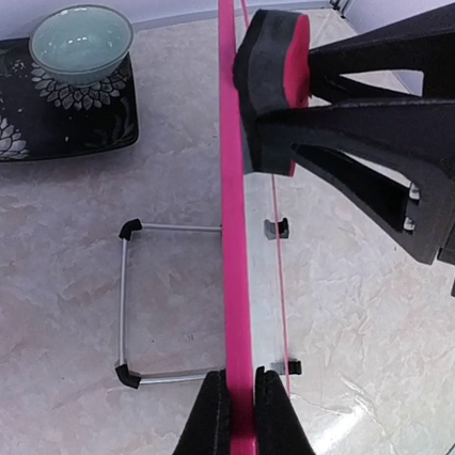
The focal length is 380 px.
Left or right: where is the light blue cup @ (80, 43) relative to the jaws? Left!
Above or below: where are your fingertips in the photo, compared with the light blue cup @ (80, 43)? The fingertips appear below the light blue cup @ (80, 43) in the photo.
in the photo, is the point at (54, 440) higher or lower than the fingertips In the photo, the point at (54, 440) appears lower than the fingertips.
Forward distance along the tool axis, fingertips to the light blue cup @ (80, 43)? The light blue cup @ (80, 43): 0.384 meters.
